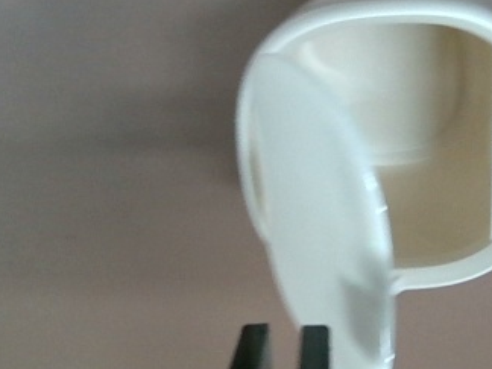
Query: Is the separation between the lid at column 318, row 208 and the tool tip below 40 millimetres? True or false?
Result: false
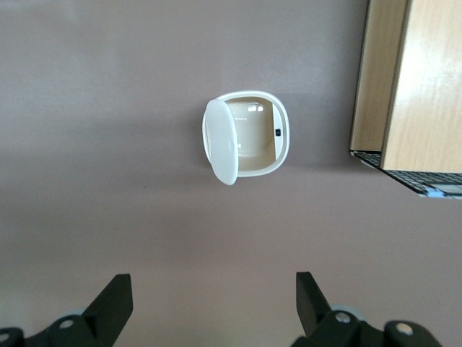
Query: Is the separation between the lid at column 220, row 129 and the tool tip below 190 millimetres? True or false?
Result: false
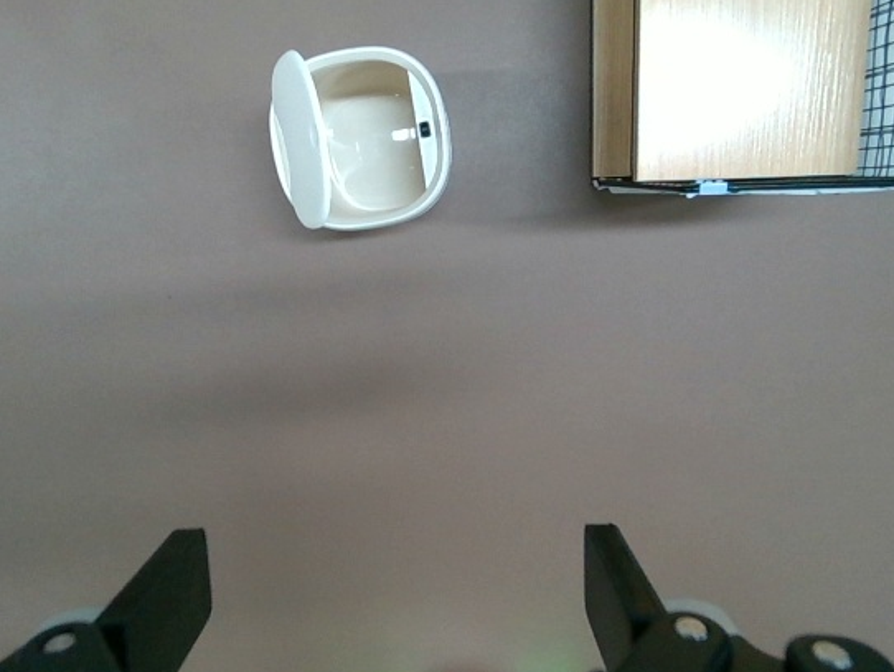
Query: Is the separation between the lid at column 294, row 94 and the tool tip below 300 millimetres? True or false?
Result: false
